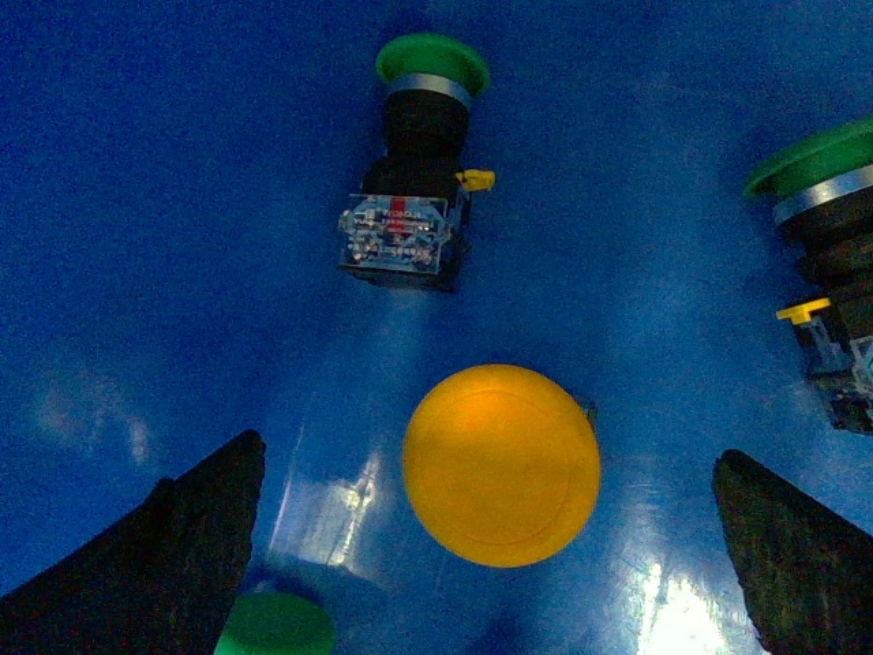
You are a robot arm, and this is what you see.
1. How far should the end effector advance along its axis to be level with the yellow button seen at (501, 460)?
The yellow button seen at (501, 460) is 0.7 centimetres ahead.
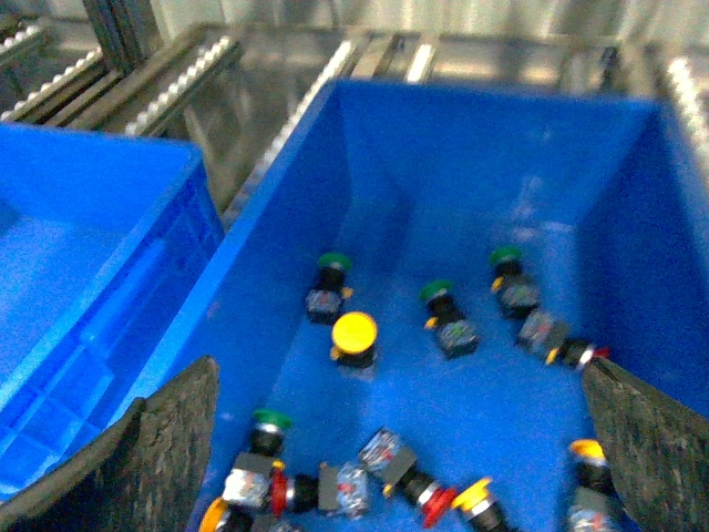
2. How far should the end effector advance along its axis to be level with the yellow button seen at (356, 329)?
The yellow button seen at (356, 329) is 24.5 centimetres ahead.
